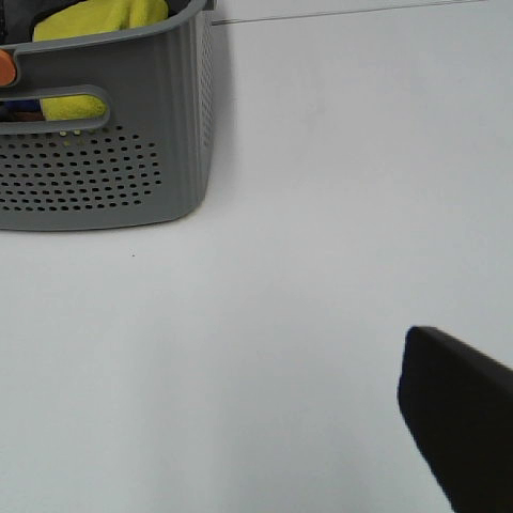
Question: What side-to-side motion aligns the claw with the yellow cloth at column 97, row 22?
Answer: 7.3 cm to the left

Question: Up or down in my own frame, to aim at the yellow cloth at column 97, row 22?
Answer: up

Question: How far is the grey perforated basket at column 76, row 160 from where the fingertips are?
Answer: roughly 29.9 cm

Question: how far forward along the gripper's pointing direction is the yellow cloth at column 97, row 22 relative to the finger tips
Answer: roughly 41.1 cm

